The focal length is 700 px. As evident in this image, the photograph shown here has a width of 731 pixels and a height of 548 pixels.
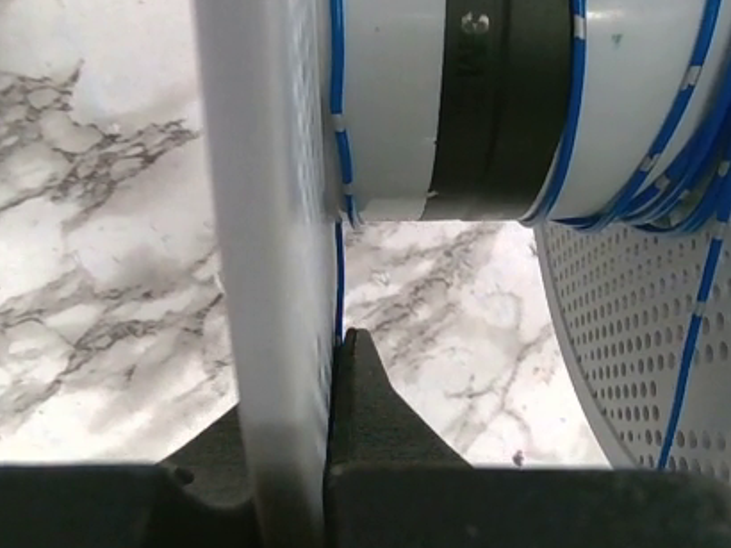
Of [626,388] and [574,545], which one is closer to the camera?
[574,545]

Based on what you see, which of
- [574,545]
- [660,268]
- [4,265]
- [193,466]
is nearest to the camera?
[574,545]

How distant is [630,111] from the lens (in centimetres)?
9.0

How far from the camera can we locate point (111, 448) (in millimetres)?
318

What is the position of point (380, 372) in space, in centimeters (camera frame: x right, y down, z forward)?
(0.3, 1.6, 11.6)

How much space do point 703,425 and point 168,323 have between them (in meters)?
0.26

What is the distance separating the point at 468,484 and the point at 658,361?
0.10 m

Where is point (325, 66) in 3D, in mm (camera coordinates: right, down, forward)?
(-5, -26, 87)

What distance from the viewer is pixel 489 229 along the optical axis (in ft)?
1.29

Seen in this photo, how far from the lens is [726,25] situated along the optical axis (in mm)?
85

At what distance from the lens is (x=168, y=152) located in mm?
318

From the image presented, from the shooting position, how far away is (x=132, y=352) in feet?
1.04

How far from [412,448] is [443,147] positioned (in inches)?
1.57

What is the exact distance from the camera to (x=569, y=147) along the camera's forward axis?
9.4 centimetres

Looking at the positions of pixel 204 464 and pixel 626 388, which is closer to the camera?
pixel 204 464

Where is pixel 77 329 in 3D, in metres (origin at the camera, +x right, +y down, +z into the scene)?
(-0.127, 0.024, 0.308)

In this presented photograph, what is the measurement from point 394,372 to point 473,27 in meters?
0.30

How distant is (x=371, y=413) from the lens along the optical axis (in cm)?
9.7

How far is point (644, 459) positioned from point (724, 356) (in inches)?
1.35

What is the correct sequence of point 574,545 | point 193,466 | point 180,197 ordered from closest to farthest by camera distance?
point 574,545, point 193,466, point 180,197

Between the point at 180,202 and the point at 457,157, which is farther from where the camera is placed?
the point at 180,202

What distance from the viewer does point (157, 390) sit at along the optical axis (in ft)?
1.06
